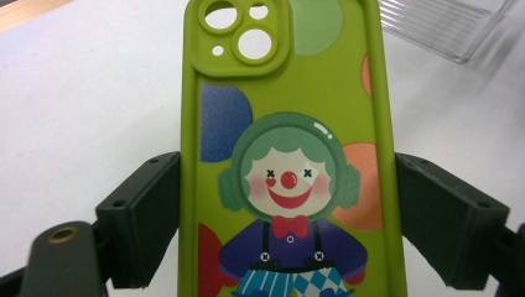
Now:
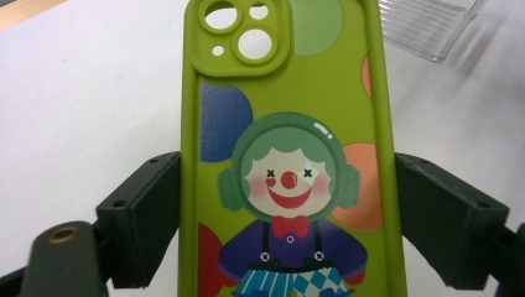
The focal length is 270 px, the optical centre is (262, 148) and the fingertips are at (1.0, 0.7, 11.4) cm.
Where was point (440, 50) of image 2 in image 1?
[464, 51]
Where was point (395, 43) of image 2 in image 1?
[420, 44]
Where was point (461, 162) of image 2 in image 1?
[484, 163]
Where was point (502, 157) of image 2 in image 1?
out of view
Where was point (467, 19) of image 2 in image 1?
[494, 21]
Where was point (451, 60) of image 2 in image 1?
[475, 61]
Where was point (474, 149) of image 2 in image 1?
[499, 149]
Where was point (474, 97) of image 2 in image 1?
[498, 98]
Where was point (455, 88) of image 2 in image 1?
[478, 89]
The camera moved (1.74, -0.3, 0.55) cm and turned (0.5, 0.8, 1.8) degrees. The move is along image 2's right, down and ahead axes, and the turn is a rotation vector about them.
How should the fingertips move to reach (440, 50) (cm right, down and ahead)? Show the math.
Match in image 1: (464, 51)
Lens distortion: small
Without the rotation = (464, 51) rotated by (-0.5, -0.8, -1.8) degrees = (455, 48)
Disparity in x = 455 - 440 = 15 px
Pixels from centre = 455 - 262 = 193 px
Depth = (focal length × move right - pixels from centre × move ahead) / disparity = (270 × 1.74 - 193 × 0.55) / 15 = (469.8 - 106.15) / 15 = 363.65 / 15 = 24.2 cm
Right of the camera ≈ 16.1 cm
Down from the camera ≈ -9.0 cm
From the fingertips = (right, down, depth) - fingertips = (16.1, -9.0, 24.2) - (1.0, 0.7, 11.4) = (15.1, -9.7, 12.8) cm
Would the fingertips close on that exact spot? no
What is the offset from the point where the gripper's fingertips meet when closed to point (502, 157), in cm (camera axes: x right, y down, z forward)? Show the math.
Match in image 1: out of view, so can't triangulate
Depth ≈ 19.6 cm
Right of the camera ≈ 17.6 cm
Down from the camera ≈ 0.7 cm
From the fingertips = (right, down, depth) - fingertips = (17.6, 0.7, 19.6) - (1.0, 0.7, 11.4) = (16.6, 0.0, 8.2) cm
Would the fingertips close on that exact spot? no
